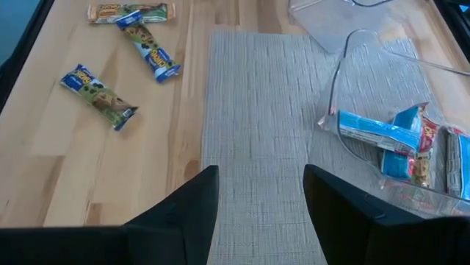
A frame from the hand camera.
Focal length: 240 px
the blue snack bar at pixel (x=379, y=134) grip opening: 3 centimetres
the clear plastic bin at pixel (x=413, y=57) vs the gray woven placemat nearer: the gray woven placemat
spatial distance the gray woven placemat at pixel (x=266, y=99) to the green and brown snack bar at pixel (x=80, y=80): 26 centimetres
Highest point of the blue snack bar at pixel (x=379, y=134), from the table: 5 centimetres
